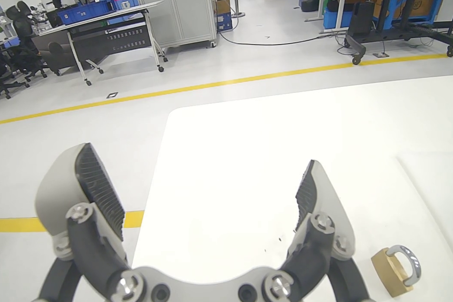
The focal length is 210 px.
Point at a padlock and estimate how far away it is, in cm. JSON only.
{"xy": [390, 269], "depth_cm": 20.9}
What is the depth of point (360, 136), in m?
0.377
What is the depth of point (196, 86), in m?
2.344
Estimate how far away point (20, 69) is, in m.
3.653
